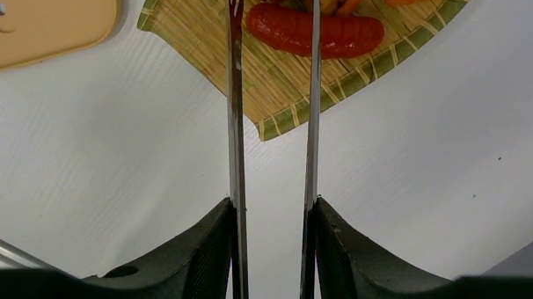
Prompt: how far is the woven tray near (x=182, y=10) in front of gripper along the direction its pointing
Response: 5.8 inches.

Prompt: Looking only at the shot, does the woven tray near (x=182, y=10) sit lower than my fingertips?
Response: Nope.

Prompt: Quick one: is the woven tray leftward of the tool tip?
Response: Yep.

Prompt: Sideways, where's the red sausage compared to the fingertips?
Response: 2.0 inches right.

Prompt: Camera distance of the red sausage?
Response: 9.2 inches.

